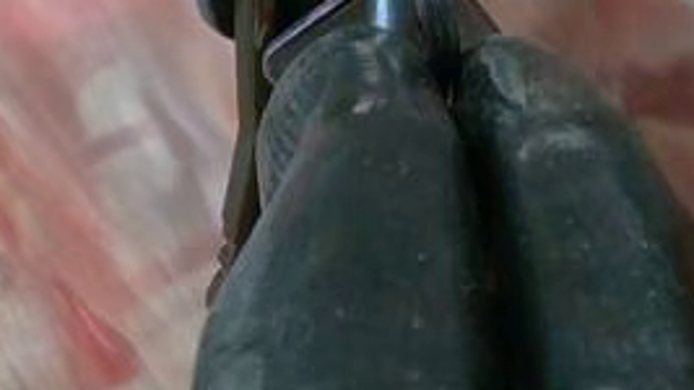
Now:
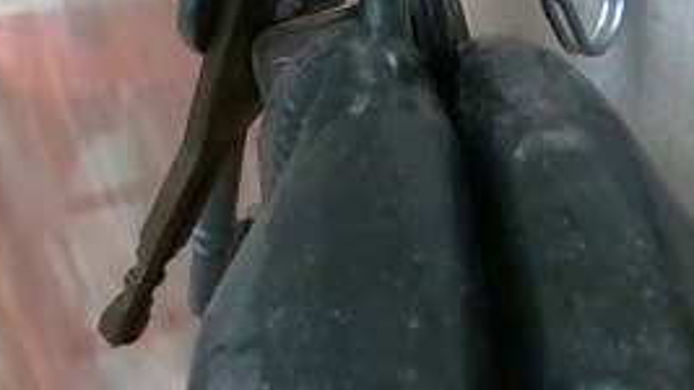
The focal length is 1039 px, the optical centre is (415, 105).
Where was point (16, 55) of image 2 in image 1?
out of view
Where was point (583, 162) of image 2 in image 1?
on the gripper
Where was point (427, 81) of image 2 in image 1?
on the gripper
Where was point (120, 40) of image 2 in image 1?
out of view
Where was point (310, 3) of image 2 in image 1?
moved
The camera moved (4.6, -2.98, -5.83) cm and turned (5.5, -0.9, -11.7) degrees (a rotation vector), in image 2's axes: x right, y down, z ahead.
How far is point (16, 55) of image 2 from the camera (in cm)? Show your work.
Same point in image 1: out of view, so can't triangulate
Depth ≈ 29.8 cm
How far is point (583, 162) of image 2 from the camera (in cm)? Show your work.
Same point in image 1: it moves with the camera, so can't triangulate
Depth ≈ 8.5 cm
